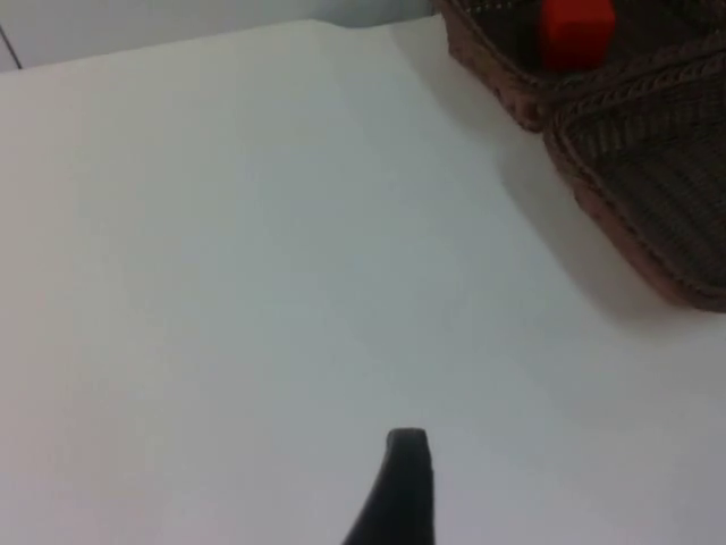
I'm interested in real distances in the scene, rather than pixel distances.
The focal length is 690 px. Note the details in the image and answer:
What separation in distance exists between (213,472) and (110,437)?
7.1 centimetres

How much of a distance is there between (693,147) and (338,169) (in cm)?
28.8

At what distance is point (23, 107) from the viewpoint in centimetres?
61.1

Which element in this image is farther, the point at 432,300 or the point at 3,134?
the point at 3,134

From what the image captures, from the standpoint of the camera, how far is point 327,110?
611 mm

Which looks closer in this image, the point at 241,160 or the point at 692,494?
the point at 692,494

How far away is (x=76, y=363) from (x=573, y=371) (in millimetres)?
333

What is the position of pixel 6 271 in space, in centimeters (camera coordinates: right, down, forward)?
(-26.4, -1.0, 51.4)

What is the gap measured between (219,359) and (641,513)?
0.924ft

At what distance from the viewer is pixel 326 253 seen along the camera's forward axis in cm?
52.4

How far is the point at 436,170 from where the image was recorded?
57.2 centimetres

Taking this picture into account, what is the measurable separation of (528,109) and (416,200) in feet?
0.376

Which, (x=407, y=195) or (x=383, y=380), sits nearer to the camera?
(x=383, y=380)

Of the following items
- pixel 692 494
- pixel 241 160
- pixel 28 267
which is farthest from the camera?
pixel 241 160

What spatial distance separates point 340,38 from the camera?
2.189 ft

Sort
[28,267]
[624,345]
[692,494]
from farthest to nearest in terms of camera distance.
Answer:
1. [28,267]
2. [624,345]
3. [692,494]

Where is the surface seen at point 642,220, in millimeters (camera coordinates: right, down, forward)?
(206, -48, 524)

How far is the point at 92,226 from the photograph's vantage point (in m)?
0.538

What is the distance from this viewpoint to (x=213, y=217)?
1.783 ft

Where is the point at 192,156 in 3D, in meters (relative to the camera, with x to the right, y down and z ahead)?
(-0.145, -0.107, 0.580)

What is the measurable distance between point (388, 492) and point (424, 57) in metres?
0.610

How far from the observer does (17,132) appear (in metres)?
0.594

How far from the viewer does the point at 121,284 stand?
1.666ft
